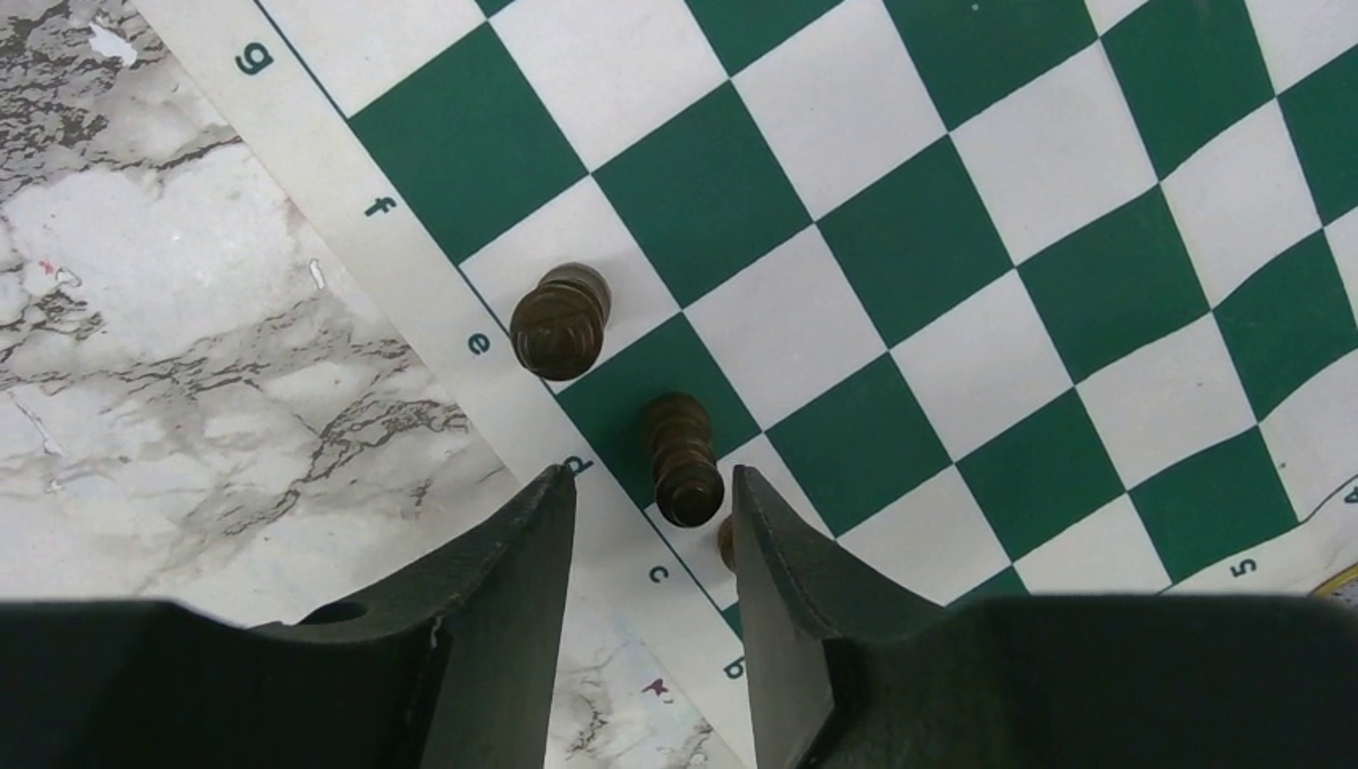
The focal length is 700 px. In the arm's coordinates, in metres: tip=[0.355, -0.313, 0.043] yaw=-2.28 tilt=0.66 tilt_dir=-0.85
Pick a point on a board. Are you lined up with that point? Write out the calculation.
Board: at (964, 225)
Where the gripper would land, going straight down: (651, 480)
Error right in the picture ≈ 0.077 m
Error up in the picture ≈ 0.054 m
Picture right, in the arm's axes = (cos(yaw), sin(yaw)) = (cos(-2.28), sin(-2.28)) = (-0.651, -0.759)
Picture up, in the arm's axes = (-sin(yaw), cos(yaw)) = (0.759, -0.651)
Move = error right × picture right + error up × picture up = 0.077 × (-0.651, -0.759) + 0.054 × (0.759, -0.651) = (-0.009, -0.094) m
New position = tip + move = (0.355, -0.313) + (-0.009, -0.094) = (0.346, -0.407) m
Distance to move = √((-0.009)² + (-0.094)²) = 0.094 m
Lined up (within 0.02 m)? 0.094 ≥ 0.02, so no
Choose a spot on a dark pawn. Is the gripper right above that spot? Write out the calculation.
Dark pawn: at (558, 319)
Where the gripper would land, going straight down: (651, 480)
Error right in the picture ≈ -0.016 m
Error up in the picture ≈ 0.039 m
Picture right, in the arm's axes = (cos(yaw), sin(yaw)) = (cos(-2.28), sin(-2.28)) = (-0.651, -0.759)
Picture up, in the arm's axes = (-sin(yaw), cos(yaw)) = (0.759, -0.651)
Move = error right × picture right + error up × picture up = -0.016 × (-0.651, -0.759) + 0.039 × (0.759, -0.651) = (0.040, -0.013) m
New position = tip + move = (0.355, -0.313) + (0.040, -0.013) = (0.395, -0.326) m
Distance to move = √(0.040² + (-0.013)²) = 0.042 m
Lined up (within 0.02 m)? 0.042 ≥ 0.02, so no
